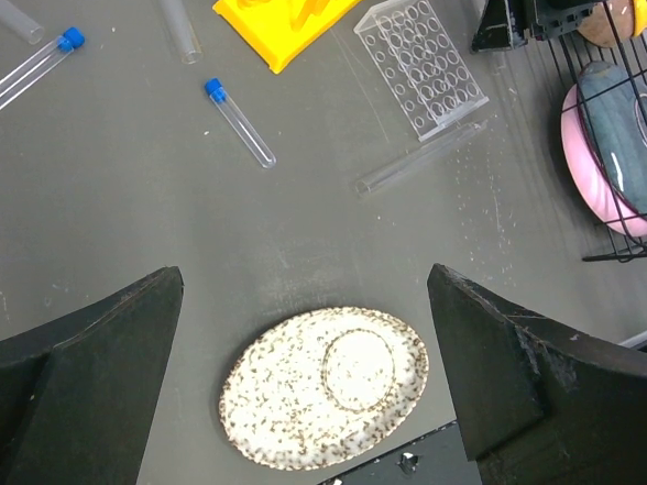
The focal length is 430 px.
[request] If the photo were rotated a quarter turn counterclockwise, would the blue-capped vial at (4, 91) end up nearer the bottom or top?
[reply] Bottom.
[request] If the gripper sweeps from the far left of the camera view to the far right, does it pass the thin tube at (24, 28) before or after passing its current position?
[reply] Before.
[request] Would shifting the gripper to the right, as the camera sees it, shrink its sideways misalignment with the blue-capped vial?
[reply] No.
[request] Because of the thin tube, which side of the frame is the risky lane, right or left?
[reply] Left.
